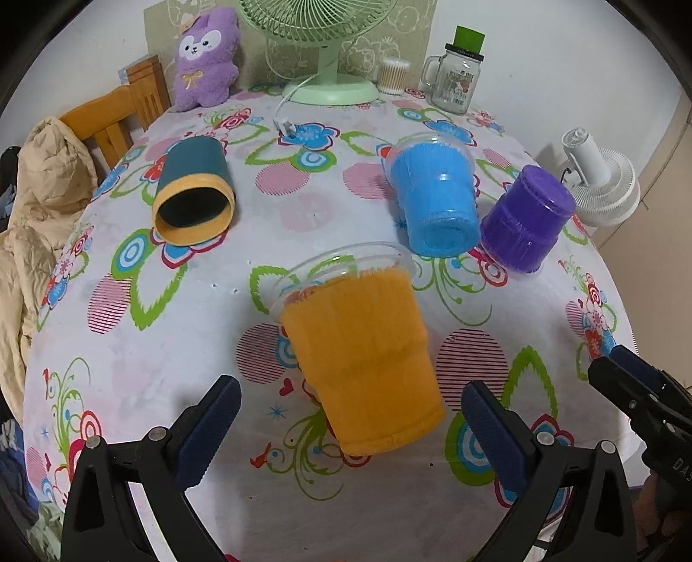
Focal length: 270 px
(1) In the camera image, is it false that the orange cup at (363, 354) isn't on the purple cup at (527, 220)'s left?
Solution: yes
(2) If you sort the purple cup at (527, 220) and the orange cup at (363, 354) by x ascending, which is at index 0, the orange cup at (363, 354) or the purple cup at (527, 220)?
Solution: the orange cup
